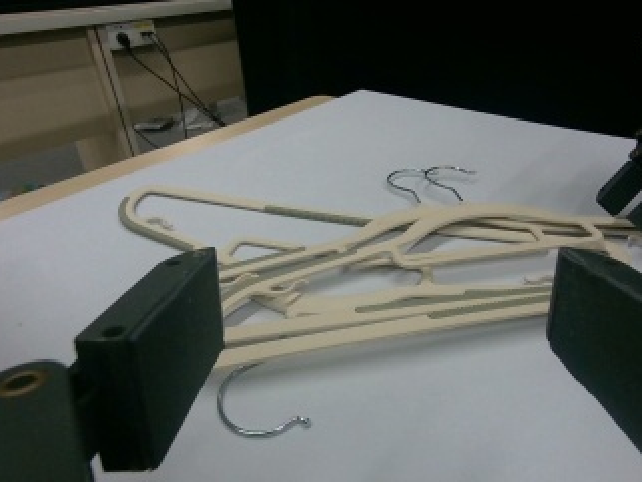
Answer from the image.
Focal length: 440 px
1. So how far away from us is the spot at pixel (185, 342) in this picture in centimeters? Reply in plain English.
The camera is separated from the spot at pixel (185, 342) by 8 cm.
2. How far away from the viewer does the spot at pixel (115, 127) sit in centimeters? Reply in plain English.
Along the camera's viewing axis, the spot at pixel (115, 127) is 165 cm out.
3. Give the depth of the spot at pixel (293, 268) relative to the camera. (Unit: centimeters) Reply in plain English.
Looking through the camera, the spot at pixel (293, 268) is about 32 cm away.
4. What's the depth of the spot at pixel (512, 270) in this frame in centimeters? Reply in plain English.
Measured from the camera, the spot at pixel (512, 270) is 30 cm away.
5. Depth estimate for the spot at pixel (454, 306), please. (Unit: centimeters) Reply in plain English.
Measured from the camera, the spot at pixel (454, 306) is 27 cm away.
6. Find the real distance, not the image one, between the spot at pixel (115, 127) and the spot at pixel (512, 270). (Unit: centimeters) Reply in plain English.
The real-world distance between the spot at pixel (115, 127) and the spot at pixel (512, 270) is approximately 168 cm.
7. Looking at this photo, what's the depth of the spot at pixel (500, 223) in centimeters? Reply in plain English.
The depth of the spot at pixel (500, 223) is 34 cm.
